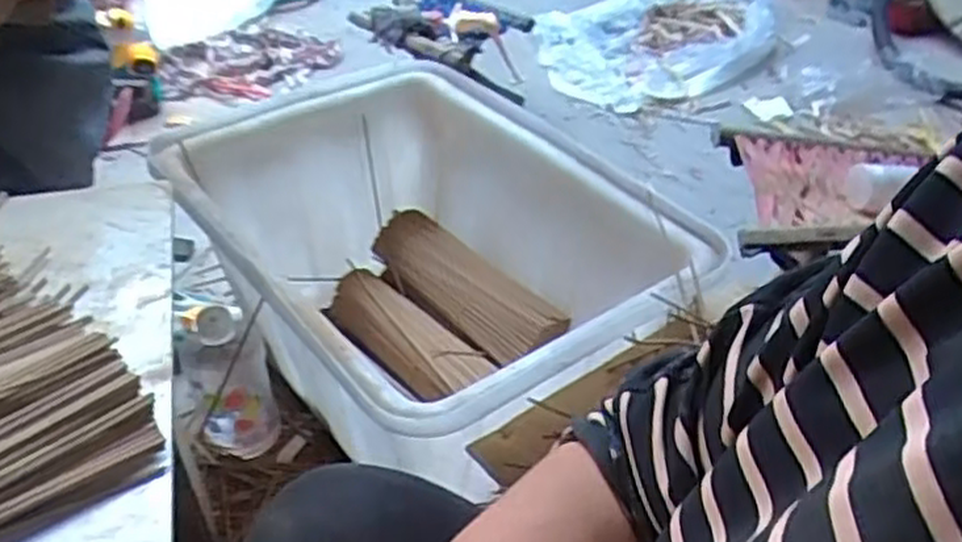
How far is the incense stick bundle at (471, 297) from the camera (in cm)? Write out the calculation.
Edges: (380, 229), (543, 345)
Actual span ≈ 27.5 cm
Span in the image = √((543 − 380)² + (345 − 229)²) = 200 px
Focal length ≈ 860 px
Depth = focal length × actual span ÷ span in the image = 860 × 27.5 ÷ 200 = 118.2 cm
